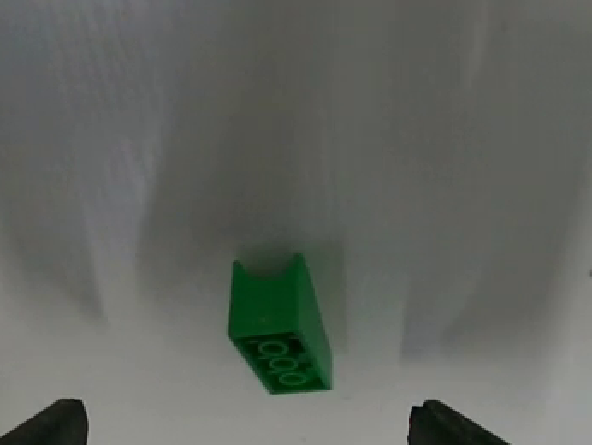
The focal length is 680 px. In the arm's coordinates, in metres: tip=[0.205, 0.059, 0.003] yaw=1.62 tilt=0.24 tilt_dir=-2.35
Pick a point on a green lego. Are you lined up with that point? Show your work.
Green lego: pixel (276, 329)
Spot straight below the gripper: (252, 380)
Error right in the image ≈ 0.007 m
Error up in the image ≈ 0.023 m
Image right, in the arm's axes = (cos(yaw), sin(yaw)) = (cos(1.62), sin(1.62)) = (-0.049, 0.999)
Image up, in the arm's axes = (-sin(yaw), cos(yaw)) = (-0.999, -0.049)
Move = error right × image right + error up × image up = 0.007 × (-0.049, 0.999) + 0.023 × (-0.999, -0.049) = (-0.023, 0.006) m
Goal = tip + move = (0.205, 0.059) + (-0.023, 0.006) = (0.182, 0.065) m
Distance to move = √((-0.023)² + 0.006²) = 0.024 m
Lined up (within 0.02 m)? 0.024 ≥ 0.02, so no
